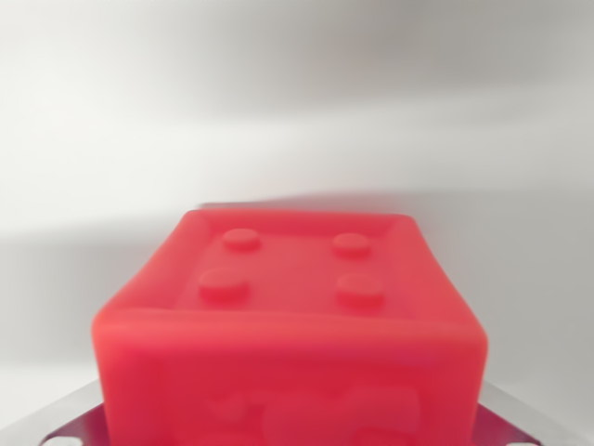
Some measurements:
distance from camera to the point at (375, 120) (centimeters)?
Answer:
Roughly 11.1 cm.
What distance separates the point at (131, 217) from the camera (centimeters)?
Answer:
The depth is 11.9 cm.
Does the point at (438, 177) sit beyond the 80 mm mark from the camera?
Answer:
yep
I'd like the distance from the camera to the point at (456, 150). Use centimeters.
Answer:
The point at (456, 150) sits about 11.4 cm away.
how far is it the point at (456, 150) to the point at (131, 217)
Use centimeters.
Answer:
The distance is about 8.2 cm.
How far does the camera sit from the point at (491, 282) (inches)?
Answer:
Maybe 4.9 in.
